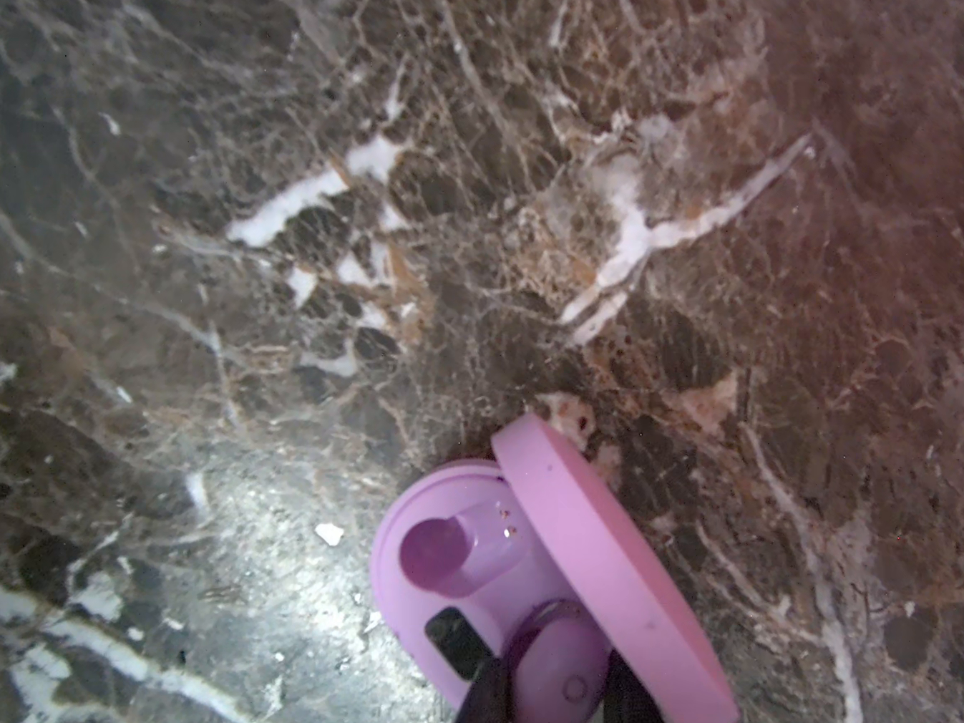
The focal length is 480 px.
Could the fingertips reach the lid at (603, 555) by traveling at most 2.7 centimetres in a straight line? nope
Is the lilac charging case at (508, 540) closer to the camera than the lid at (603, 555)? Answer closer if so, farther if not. farther
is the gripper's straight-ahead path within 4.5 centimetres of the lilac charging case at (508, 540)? yep
